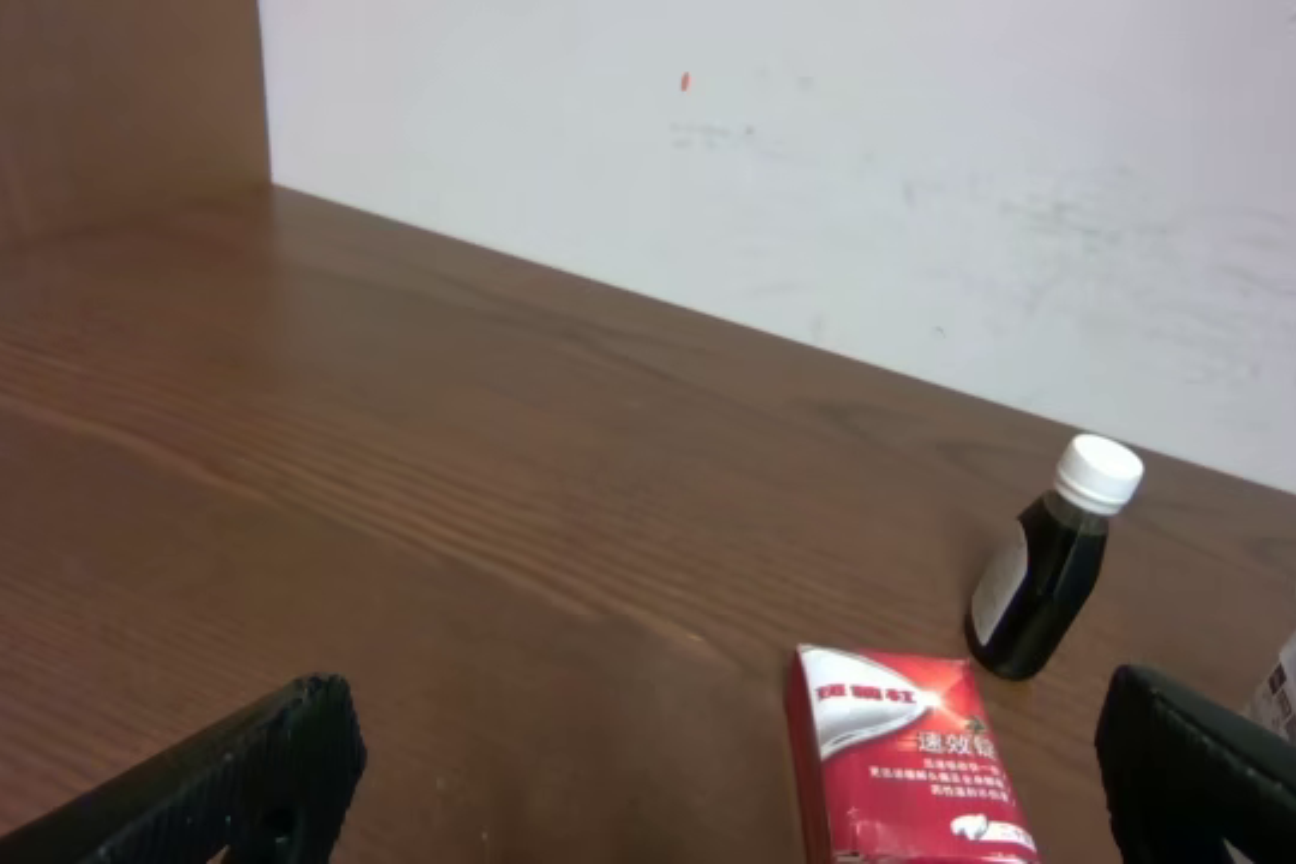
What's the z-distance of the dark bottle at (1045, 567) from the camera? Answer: Around 32.8 cm.
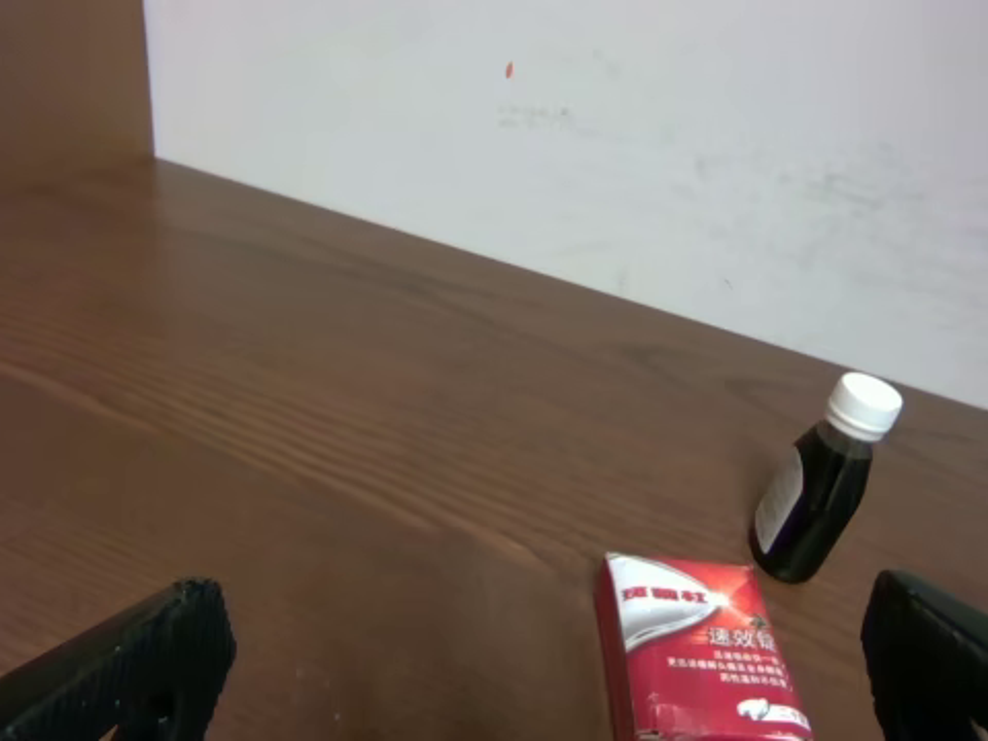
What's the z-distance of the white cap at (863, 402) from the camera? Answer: Around 30.8 cm.
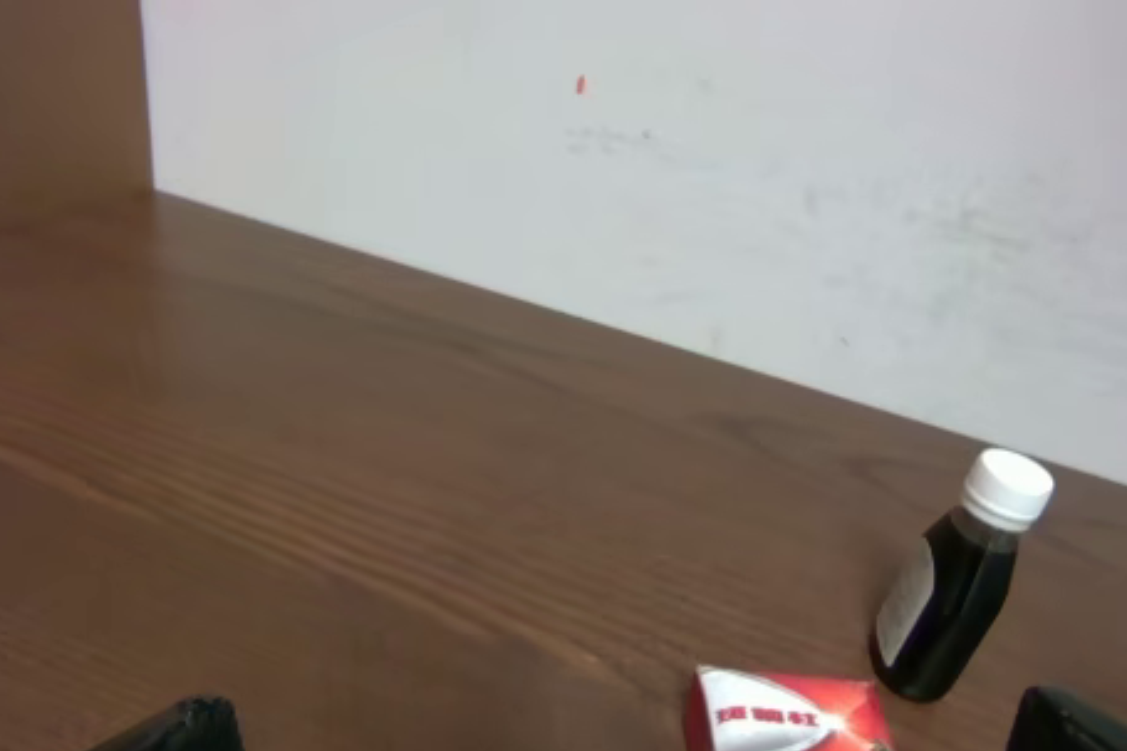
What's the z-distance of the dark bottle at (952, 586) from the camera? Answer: Around 32.8 cm.
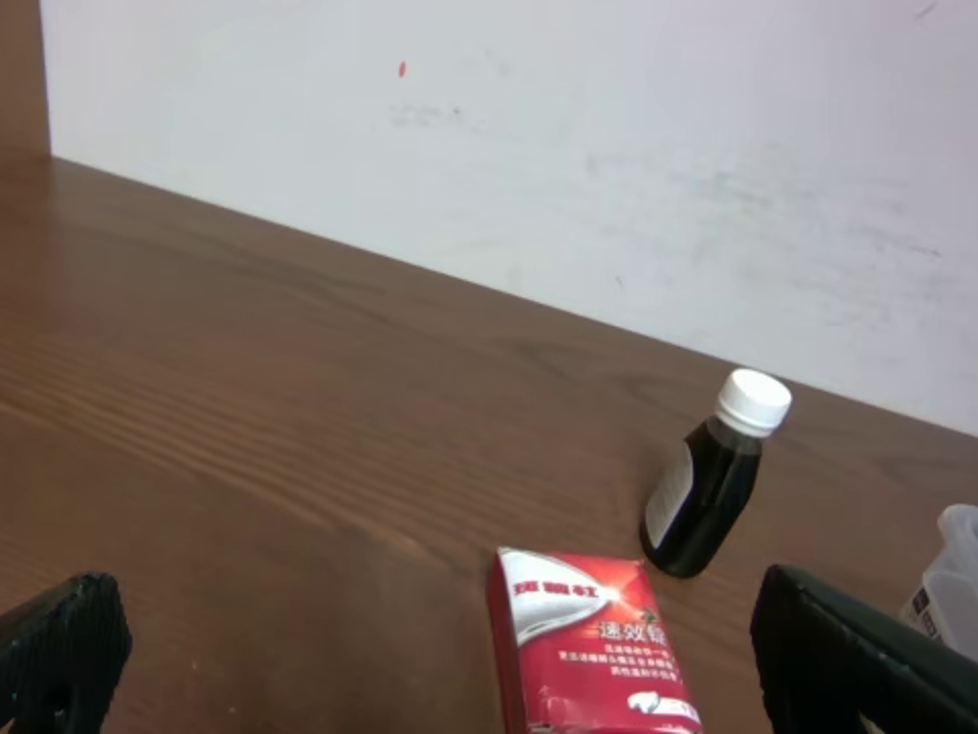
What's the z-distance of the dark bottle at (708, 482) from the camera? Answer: Around 32.8 cm.
